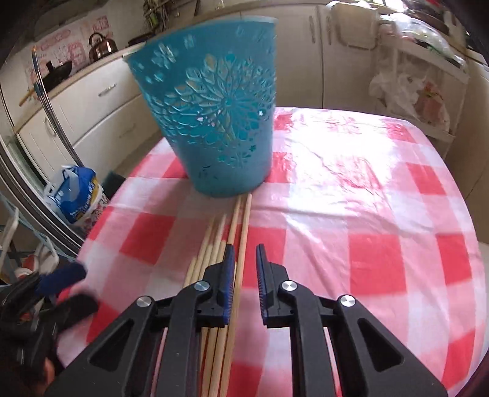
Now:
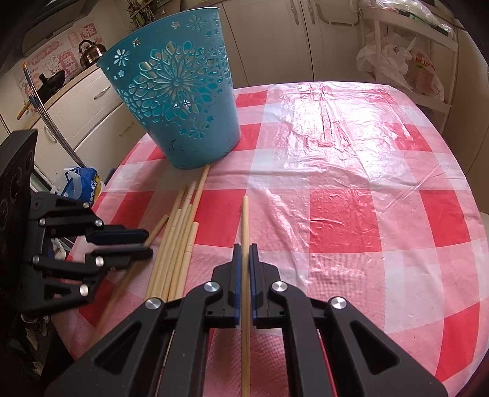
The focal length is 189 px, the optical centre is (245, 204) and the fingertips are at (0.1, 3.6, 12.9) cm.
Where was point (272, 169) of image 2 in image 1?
[311, 210]
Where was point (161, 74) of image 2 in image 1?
[212, 89]
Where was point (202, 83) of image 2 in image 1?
[254, 108]
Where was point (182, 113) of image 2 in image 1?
[226, 138]
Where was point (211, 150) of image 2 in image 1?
[246, 181]
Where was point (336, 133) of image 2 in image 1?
[365, 173]
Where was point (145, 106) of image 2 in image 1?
[182, 122]
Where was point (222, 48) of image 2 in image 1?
[275, 69]
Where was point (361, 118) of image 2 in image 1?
[386, 157]
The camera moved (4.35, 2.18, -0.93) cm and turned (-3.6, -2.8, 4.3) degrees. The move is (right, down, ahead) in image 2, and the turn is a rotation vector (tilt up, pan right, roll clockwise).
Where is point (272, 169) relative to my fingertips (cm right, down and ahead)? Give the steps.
Match in image 1: (311, 210)
Lens distortion: small
With the camera's turn undone = (311, 210) rotated by (3.6, 2.8, -4.3) degrees = (321, 193)
Disparity in x = 321 - 272 = 49 px
Pixels from centre = 321 - 245 = 76 px
Depth = (focal length * move right - pixels from centre * move ahead) / disparity = (189 * 4.35 - 76 * (-0.93)) / 49 = (822.15 - (-70.68)) / 49 = 892.83 / 49 = 18.2 cm
Right of the camera = (x - centre x) * depth / focal length = (272 - 245) * 18.2 / 189 = 2.6 cm
Down from the camera = (y - centre y) * depth / focal length = (169 - 204) * 18.2 / 189 = -3.4 cm
From the fingertips = (right, down, depth) - fingertips = (2.6, -3.4, 18.2) - (0.1, 3.6, 12.9) = (2.5, -7.0, 5.3) cm
Between the fingers? no
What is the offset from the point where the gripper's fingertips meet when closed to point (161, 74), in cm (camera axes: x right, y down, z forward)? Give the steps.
Match in image 1: (212, 89)
Lens distortion: too large to triangulate
Depth by eye ~ 11.1 cm
Right of the camera ~ -6.6 cm
Down from the camera ~ -10.2 cm
From the fingertips = (right, down, depth) - fingertips = (-6.6, -10.2, 11.1) - (0.1, 3.6, 12.9) = (-6.7, -13.8, -1.8) cm
Between the fingers? no
